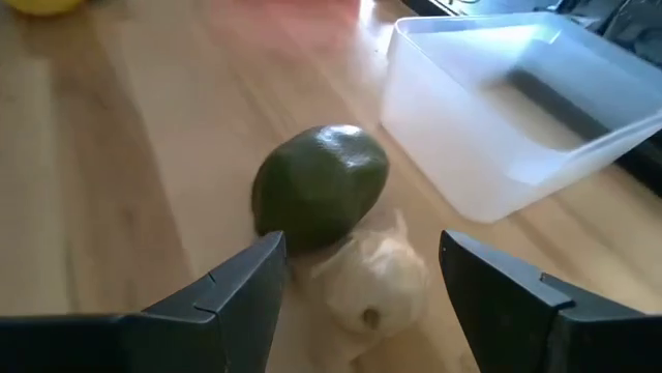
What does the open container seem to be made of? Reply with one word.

Plastic

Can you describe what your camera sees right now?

My two dark gripper fingers are pointed toward a garlic bulb and a dark green avocado on a wooden surface, with a translucent plastic container nearby.

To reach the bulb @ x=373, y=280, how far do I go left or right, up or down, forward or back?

It's 0.3 centimeters right, 1.9 centimeters down and 0.8 centimeters forward.

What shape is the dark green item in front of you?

Oval, like an egg

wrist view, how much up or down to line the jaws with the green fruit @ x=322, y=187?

0.7 centimeters up relative to the gripper axis.

